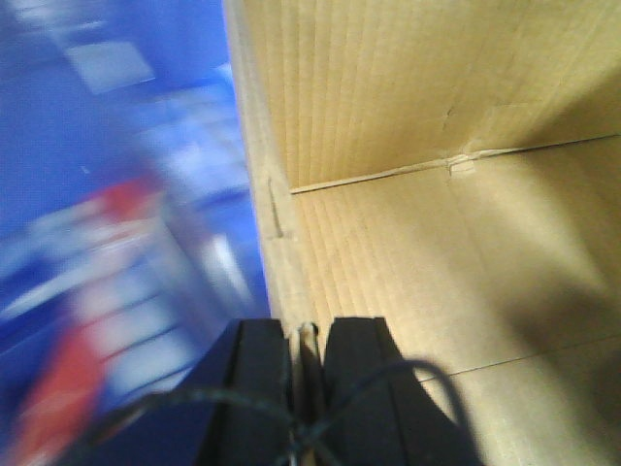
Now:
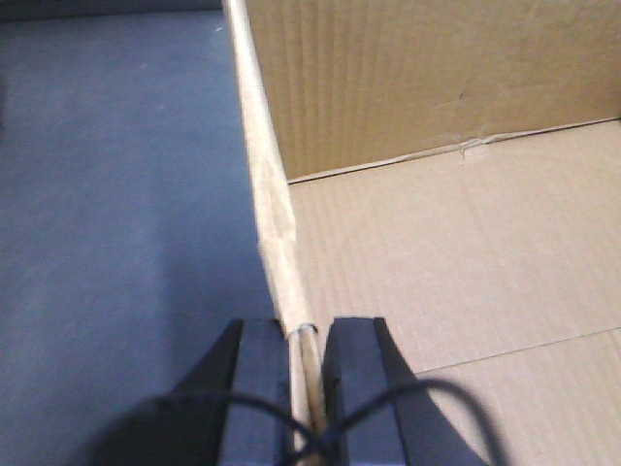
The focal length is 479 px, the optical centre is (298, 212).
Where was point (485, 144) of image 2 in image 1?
[471, 160]
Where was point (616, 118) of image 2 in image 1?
[594, 138]
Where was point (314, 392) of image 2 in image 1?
moved
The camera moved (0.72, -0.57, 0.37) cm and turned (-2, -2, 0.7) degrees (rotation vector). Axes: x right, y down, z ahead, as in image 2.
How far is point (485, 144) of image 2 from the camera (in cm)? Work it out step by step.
Same point in image 1: (471, 160)
Lens distortion: small
Without the rotation = (471, 160) rotated by (2, 2, -0.7) degrees = (490, 140)
Disparity in x = 490 - 485 = 5 px, too small to triangulate
Depth ≈ 36.3 cm
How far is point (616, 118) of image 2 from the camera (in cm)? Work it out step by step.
Same point in image 1: (594, 138)
Lens distortion: small
Without the rotation = (594, 138) rotated by (2, 2, -0.7) degrees = (619, 115)
Disparity in x = 619 - 616 = 3 px, too small to triangulate
Depth ≈ 36.9 cm
